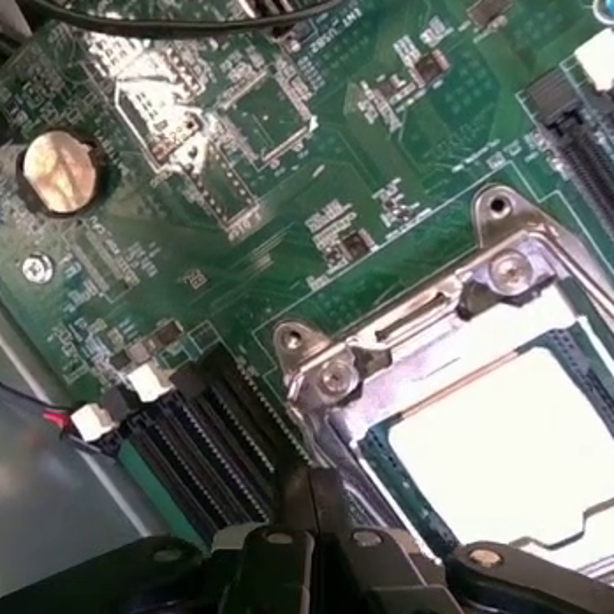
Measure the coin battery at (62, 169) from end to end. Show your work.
Actual size ≈ 2.1 cm
Opposite edges: (37, 136), (89, 205)
Apparent size = √((89 - 37)² + (205 - 136)²) = 86 px
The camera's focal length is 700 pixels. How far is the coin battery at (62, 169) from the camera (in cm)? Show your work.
Depth = focal length × actual size / apparent size = 700 × 2.1 / 86 = 17.1 cm
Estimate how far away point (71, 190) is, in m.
0.169
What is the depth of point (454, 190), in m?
0.150
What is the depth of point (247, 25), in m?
0.130
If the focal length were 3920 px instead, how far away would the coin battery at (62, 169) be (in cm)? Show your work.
Depth = focal length × actual size / apparent size = 3920 × 2.1 / 86 = 95.7 cm
